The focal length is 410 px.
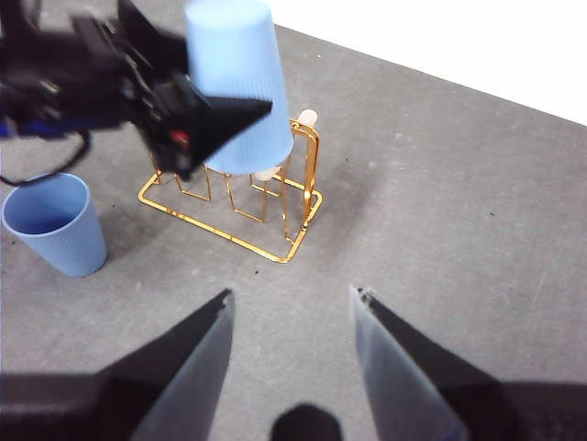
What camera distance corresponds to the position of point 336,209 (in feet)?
1.879

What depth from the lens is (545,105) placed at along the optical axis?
0.730 m

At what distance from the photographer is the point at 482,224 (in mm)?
577

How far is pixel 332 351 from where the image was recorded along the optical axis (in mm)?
458

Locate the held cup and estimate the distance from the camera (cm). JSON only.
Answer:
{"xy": [233, 83], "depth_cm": 29.4}

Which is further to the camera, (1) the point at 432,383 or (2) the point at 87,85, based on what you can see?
(2) the point at 87,85

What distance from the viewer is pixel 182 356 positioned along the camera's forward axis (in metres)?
0.086

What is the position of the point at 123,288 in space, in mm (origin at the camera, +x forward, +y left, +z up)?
(481, 205, -80)

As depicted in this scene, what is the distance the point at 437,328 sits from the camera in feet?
1.587

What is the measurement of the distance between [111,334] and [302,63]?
0.554 meters

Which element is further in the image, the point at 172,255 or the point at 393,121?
the point at 393,121

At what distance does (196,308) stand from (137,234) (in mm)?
130

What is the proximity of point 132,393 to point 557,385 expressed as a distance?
2.42 inches

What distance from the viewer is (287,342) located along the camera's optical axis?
460mm

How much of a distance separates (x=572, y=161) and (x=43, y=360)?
0.779m

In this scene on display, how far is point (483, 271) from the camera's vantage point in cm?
53.4

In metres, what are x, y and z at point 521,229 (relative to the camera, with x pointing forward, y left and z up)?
(0.578, -0.307, -0.014)

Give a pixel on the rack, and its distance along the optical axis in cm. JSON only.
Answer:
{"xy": [311, 169], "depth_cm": 45.1}

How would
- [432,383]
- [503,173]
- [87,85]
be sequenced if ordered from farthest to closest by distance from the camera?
[503,173] → [87,85] → [432,383]
